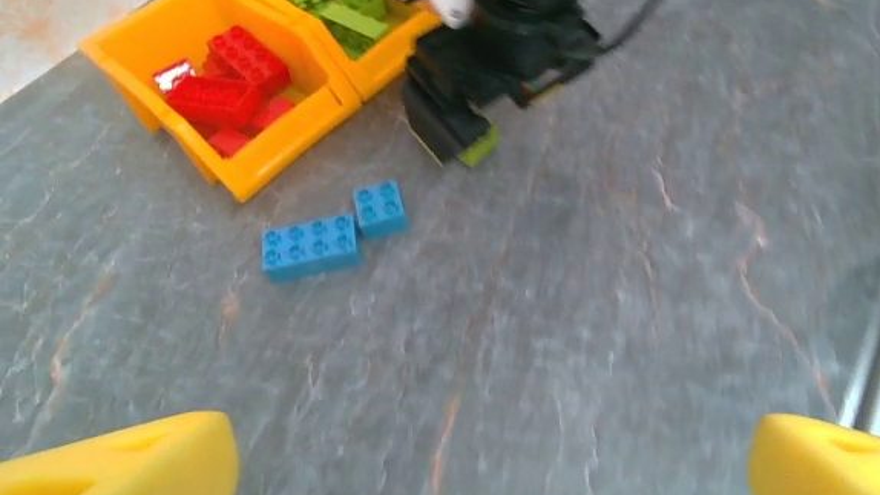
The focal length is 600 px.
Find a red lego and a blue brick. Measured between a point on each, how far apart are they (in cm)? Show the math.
Red lego: pixel (236, 51), depth ≈ 47.4 cm
Blue brick: pixel (315, 247), depth ≈ 40.2 cm
Gap in the image plane ≈ 17.2 cm
Depth gap = 47.4 - 40.2 = 7.2 cm
Distance = √(gap in the image plane² + depth gap²) = √(17.2² + 7.2²) = 18.6 cm
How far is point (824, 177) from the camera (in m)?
0.43
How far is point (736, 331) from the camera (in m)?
0.37
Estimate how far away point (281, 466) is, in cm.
34.2
